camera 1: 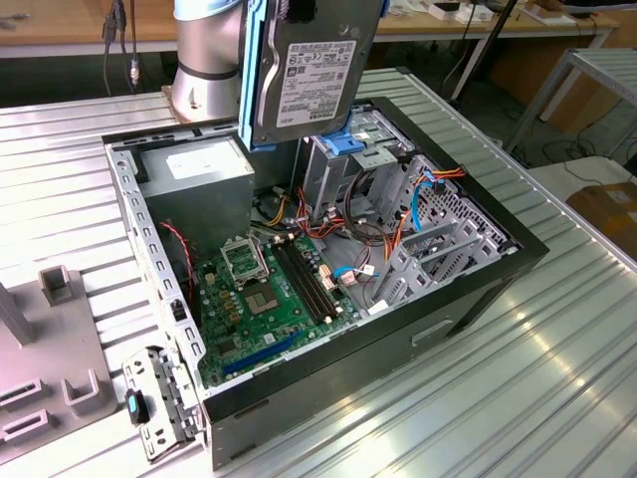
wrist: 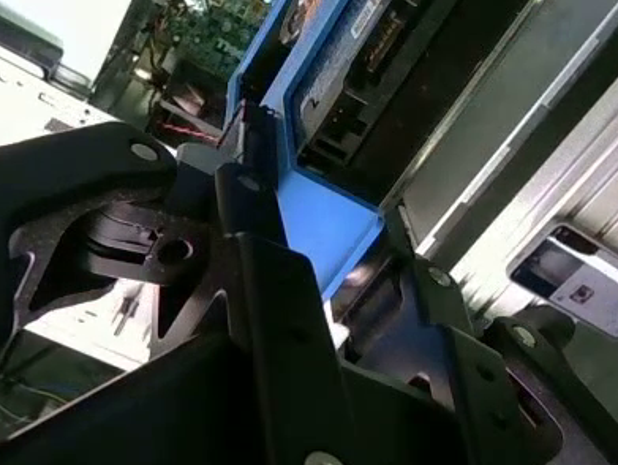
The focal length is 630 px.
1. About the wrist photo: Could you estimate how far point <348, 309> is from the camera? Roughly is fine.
0.14 m.
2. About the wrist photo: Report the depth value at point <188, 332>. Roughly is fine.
0.10 m.
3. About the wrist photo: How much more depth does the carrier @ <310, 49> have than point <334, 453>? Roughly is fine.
0.09 m.
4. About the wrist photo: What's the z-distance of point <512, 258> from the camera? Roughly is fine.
0.63 m.
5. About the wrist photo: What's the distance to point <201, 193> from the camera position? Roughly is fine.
0.11 m.
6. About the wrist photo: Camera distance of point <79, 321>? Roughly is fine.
0.66 m.
